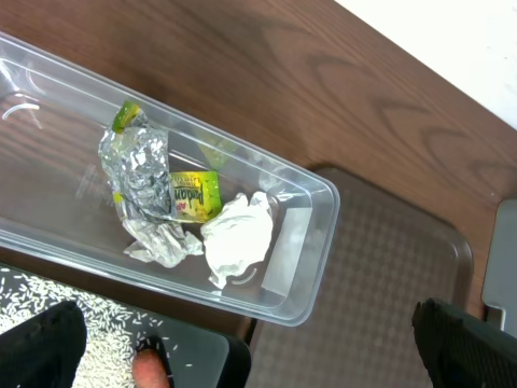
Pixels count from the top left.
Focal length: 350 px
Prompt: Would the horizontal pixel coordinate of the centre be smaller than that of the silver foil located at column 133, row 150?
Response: no

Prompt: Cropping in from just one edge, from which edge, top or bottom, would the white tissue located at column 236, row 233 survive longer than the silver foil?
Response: top

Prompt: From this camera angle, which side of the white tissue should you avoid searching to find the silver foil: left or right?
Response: right

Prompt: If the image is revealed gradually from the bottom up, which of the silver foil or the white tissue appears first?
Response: the white tissue

